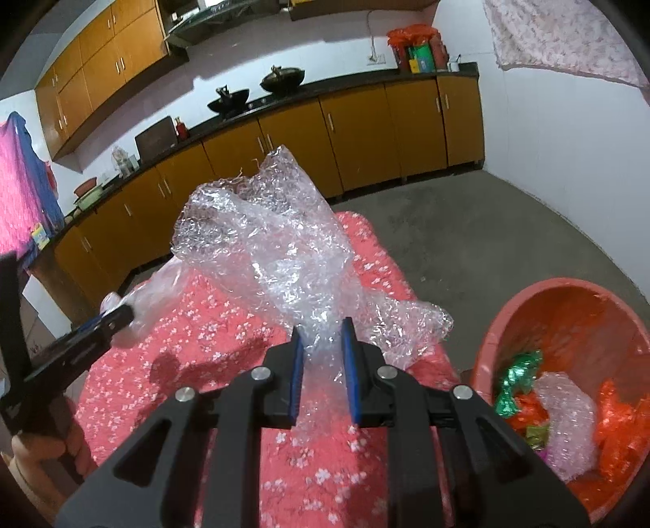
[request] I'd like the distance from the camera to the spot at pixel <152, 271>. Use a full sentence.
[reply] In this image, the depth of the spot at pixel <152, 271> is roughly 5.4 feet.
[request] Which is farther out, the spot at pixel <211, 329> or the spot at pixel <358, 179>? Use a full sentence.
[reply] Between the spot at pixel <211, 329> and the spot at pixel <358, 179>, the greater distance from the camera belongs to the spot at pixel <358, 179>.
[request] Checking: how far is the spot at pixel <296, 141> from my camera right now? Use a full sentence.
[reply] The estimated depth of the spot at pixel <296, 141> from the camera is 4.4 feet.
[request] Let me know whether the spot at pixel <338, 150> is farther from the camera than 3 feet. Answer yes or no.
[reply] yes
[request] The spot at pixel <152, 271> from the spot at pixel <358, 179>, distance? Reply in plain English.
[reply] Straight-line distance, the spot at pixel <152, 271> to the spot at pixel <358, 179>: 5.6 feet.
